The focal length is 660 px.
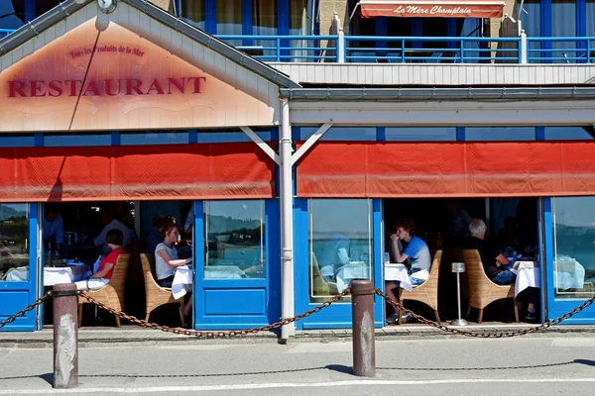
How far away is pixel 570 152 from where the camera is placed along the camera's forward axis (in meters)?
9.84

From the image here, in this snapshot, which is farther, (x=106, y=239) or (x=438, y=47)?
(x=438, y=47)

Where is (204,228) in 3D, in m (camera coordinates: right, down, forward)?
(-1.38, 0.45, 9.80)

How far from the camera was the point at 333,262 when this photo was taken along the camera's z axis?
32.2 feet

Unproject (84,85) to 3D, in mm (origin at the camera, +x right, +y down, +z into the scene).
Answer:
(-3126, -1654, 9648)

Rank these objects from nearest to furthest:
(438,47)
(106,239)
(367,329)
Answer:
(367,329)
(106,239)
(438,47)

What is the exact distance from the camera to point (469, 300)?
1040 centimetres

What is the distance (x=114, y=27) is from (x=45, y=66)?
1180mm

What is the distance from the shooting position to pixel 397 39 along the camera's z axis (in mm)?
10859

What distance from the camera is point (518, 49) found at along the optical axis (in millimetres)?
11562

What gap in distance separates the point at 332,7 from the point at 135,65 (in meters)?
5.38

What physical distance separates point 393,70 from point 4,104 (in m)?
6.05

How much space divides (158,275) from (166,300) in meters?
0.44

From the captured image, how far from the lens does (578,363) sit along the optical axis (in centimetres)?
799

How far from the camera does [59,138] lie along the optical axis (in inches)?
389

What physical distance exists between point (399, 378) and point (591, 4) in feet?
33.2

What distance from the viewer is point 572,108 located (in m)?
9.73

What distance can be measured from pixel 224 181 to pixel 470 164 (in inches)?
144

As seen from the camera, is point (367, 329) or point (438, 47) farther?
point (438, 47)

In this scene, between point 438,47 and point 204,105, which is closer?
point 204,105

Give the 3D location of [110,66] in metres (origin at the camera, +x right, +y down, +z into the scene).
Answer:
(-2.75, -1.93, 9.65)

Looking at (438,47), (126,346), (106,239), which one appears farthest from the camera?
(438,47)

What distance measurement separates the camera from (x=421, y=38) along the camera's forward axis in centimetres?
1085
